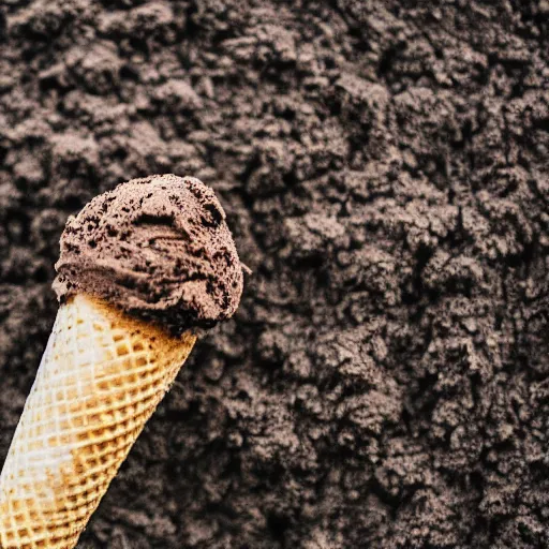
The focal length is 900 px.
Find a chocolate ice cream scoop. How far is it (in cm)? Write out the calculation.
Location: (154, 254)
Edge pixels: (62, 235), (240, 271)
Size in pixels = √((240 - 62)² + (271 - 235)²) = 182 px
Physical size ≈ 6.0 cm
Depth = focal length × physical size / size in pixels = 900 × 6.0 / 182 = 29.7 cm
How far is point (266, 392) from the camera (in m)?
0.37
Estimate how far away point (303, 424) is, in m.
0.37
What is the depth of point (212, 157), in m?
0.38
